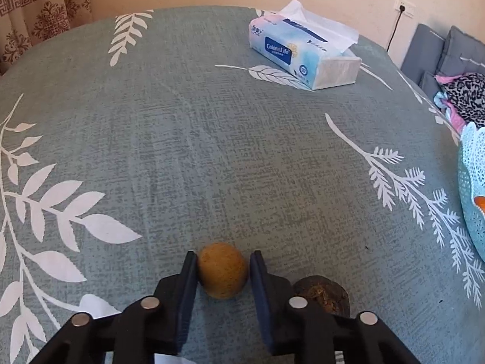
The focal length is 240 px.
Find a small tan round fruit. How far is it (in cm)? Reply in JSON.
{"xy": [223, 270], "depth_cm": 10.8}
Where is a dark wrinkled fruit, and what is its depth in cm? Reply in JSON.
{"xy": [322, 294], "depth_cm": 10.2}
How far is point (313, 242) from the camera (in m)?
0.140
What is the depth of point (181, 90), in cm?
20.5
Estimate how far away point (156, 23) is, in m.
0.276
